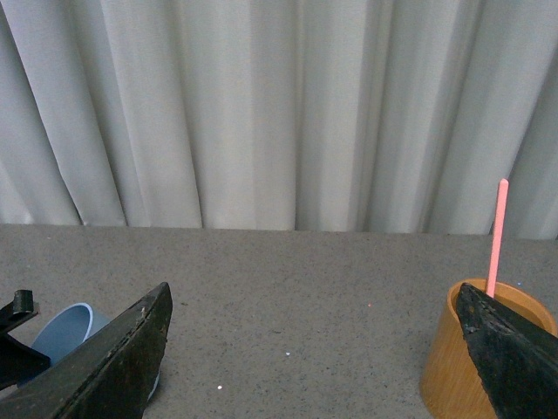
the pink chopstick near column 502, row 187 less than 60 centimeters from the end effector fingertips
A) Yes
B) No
A

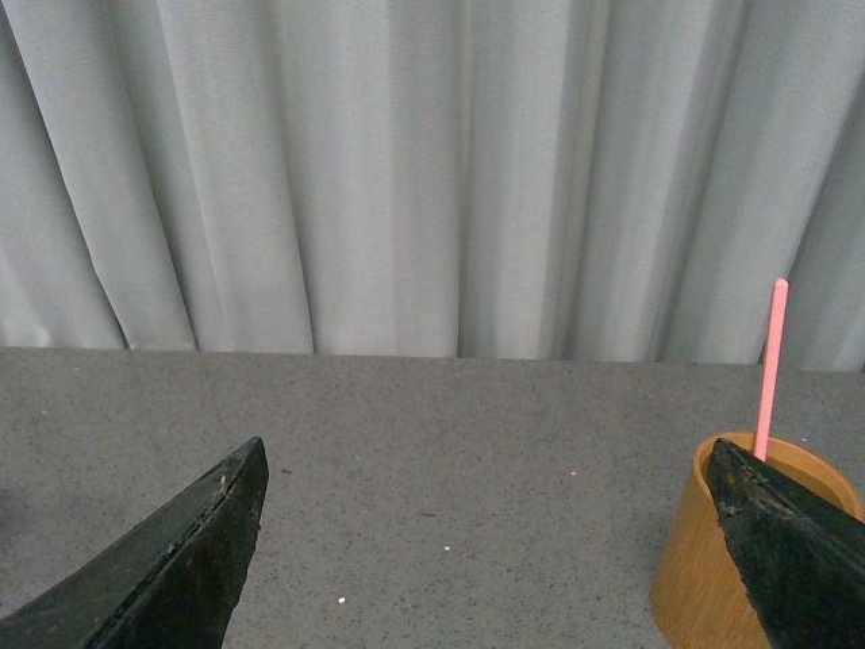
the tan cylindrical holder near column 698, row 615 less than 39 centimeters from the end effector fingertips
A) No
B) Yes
B

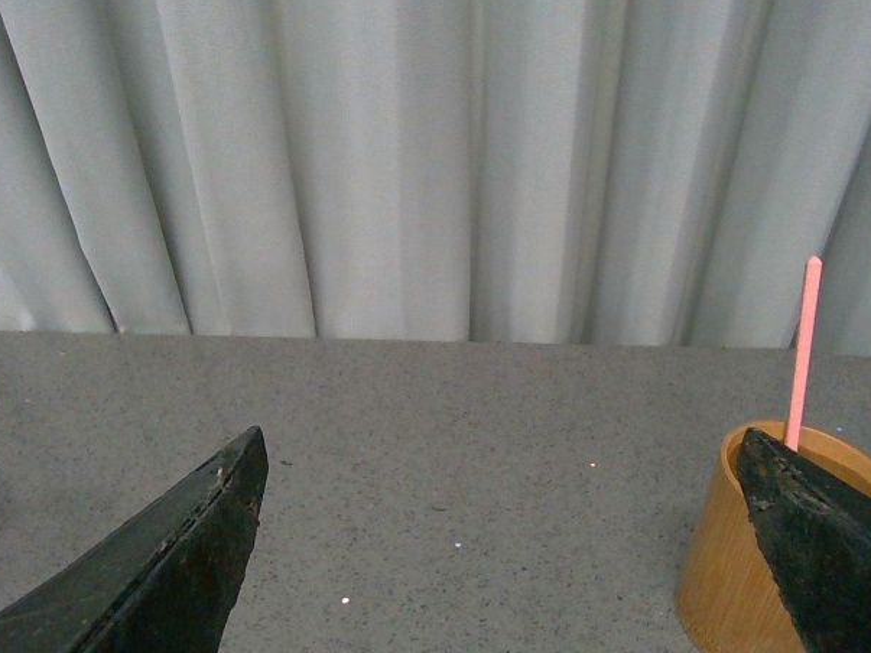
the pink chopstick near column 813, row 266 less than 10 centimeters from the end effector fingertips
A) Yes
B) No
B

